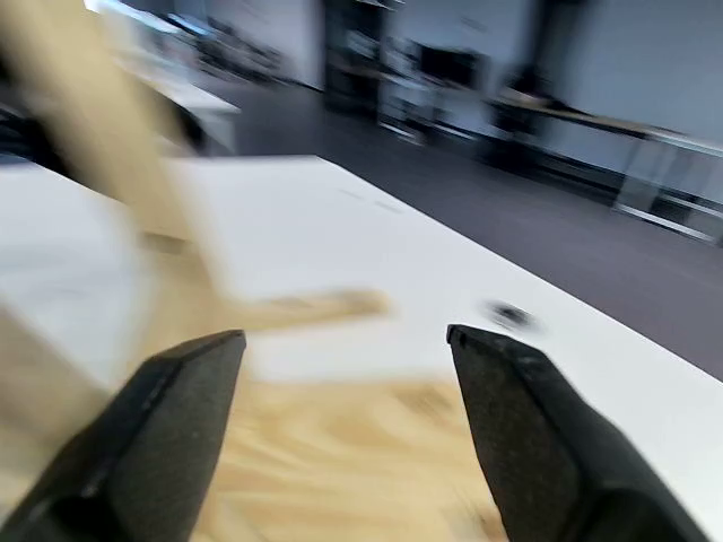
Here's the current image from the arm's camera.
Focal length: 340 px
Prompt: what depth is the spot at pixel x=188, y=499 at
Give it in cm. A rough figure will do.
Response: 7

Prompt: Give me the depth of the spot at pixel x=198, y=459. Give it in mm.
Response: 74

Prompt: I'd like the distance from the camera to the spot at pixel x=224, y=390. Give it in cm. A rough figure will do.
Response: 9

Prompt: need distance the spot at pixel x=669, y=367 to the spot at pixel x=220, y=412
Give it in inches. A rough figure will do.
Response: 16

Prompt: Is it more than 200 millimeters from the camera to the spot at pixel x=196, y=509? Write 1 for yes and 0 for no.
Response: 0

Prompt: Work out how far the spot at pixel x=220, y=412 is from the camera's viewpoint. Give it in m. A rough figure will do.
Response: 0.09

